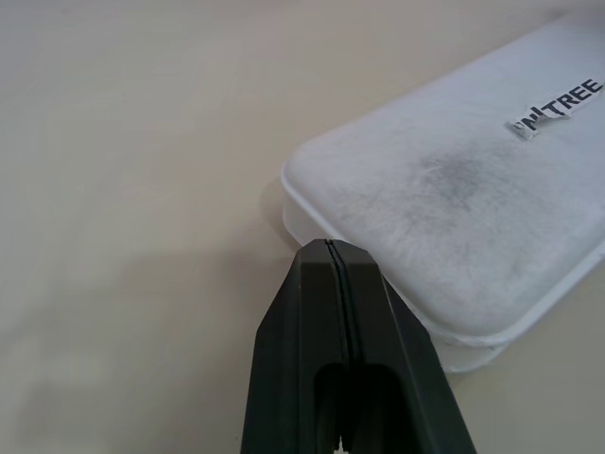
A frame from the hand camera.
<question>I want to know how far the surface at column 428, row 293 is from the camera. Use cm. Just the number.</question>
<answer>9.0</answer>
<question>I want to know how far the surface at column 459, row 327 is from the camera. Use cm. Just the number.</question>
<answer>8.7</answer>
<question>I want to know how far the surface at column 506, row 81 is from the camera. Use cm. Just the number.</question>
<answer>14.6</answer>
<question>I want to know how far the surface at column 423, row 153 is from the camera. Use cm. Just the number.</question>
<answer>11.8</answer>
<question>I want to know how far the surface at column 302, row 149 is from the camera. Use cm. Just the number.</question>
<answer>12.2</answer>
